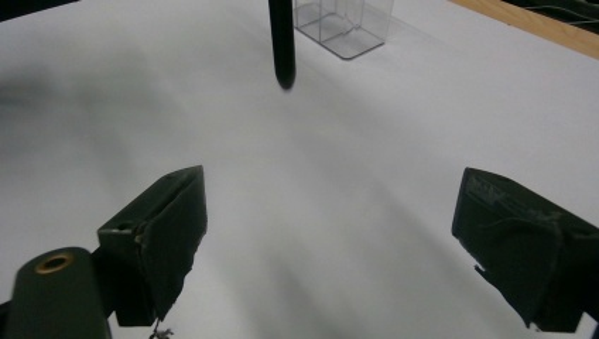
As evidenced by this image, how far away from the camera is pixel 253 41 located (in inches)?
13.23

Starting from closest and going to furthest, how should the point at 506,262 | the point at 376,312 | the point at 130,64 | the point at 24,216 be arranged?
the point at 506,262
the point at 376,312
the point at 24,216
the point at 130,64

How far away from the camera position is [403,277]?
0.17 metres

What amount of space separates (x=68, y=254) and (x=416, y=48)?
1.112ft

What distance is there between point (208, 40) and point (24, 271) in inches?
13.01

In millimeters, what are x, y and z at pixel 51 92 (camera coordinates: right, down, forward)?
(-239, -74, 294)

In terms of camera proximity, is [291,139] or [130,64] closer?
[291,139]

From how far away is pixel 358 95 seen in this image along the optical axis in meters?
0.28

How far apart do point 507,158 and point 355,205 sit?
122 millimetres

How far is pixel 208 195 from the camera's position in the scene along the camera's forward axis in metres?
0.22

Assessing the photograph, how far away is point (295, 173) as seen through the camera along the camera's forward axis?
225 millimetres

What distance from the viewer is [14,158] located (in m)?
0.24

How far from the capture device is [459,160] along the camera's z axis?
22.6 cm

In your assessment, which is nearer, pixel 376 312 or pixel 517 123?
pixel 376 312

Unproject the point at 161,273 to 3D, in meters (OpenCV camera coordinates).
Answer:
(-0.031, 0.024, 0.069)

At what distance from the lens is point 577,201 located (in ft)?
0.66

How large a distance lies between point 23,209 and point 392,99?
29.5 centimetres

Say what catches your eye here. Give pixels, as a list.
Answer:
- clear box (345, 23)
